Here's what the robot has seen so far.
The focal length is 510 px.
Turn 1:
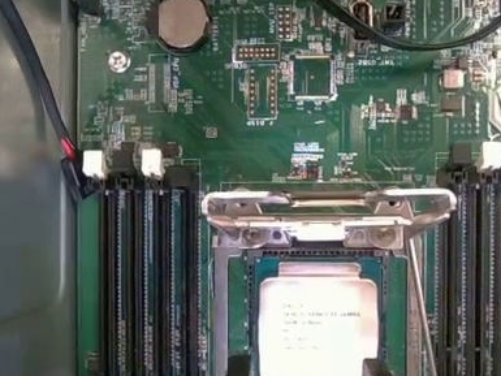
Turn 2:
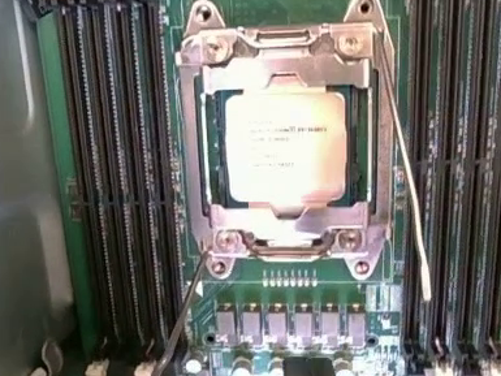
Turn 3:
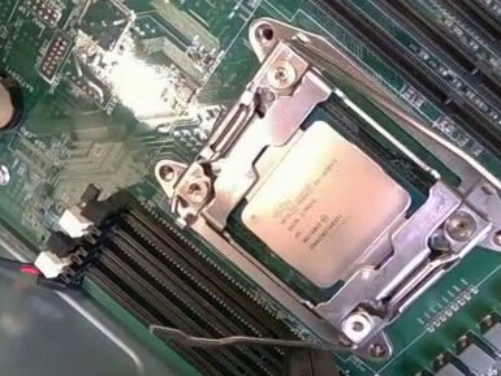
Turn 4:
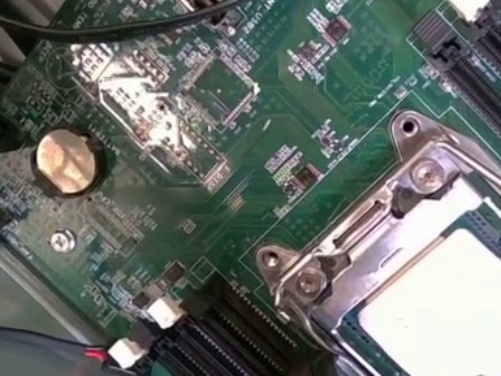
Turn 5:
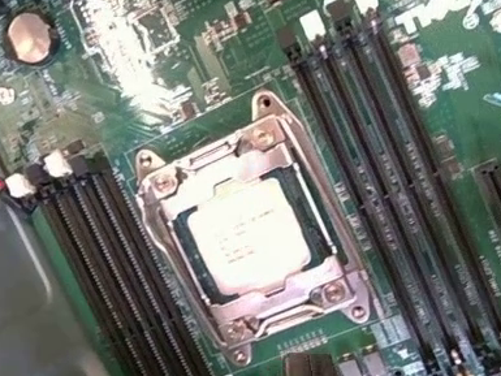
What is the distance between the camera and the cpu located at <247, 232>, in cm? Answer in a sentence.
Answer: The depth is 21.1 cm.
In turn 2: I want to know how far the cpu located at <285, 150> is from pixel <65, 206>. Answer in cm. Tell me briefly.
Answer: Approximately 9.3 cm.
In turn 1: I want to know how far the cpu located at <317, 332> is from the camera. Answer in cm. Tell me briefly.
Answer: Roughly 18.1 cm.
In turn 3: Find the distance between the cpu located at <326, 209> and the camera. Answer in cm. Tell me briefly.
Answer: Roughly 16.0 cm from the viewpoint.
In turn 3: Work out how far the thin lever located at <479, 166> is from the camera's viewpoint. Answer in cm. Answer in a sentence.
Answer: It's roughly 15.0 cm from the lens.
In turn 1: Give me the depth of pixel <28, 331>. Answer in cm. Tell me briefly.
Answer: 16.6 cm.
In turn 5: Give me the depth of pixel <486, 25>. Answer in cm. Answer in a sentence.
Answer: Pixel <486, 25> sits about 19.4 cm away.
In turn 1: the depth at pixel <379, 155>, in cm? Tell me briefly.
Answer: Maybe 19.2 cm.
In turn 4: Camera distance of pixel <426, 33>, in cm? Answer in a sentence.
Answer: It's 12.1 cm away.
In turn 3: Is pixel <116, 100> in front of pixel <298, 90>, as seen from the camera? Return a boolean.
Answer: false
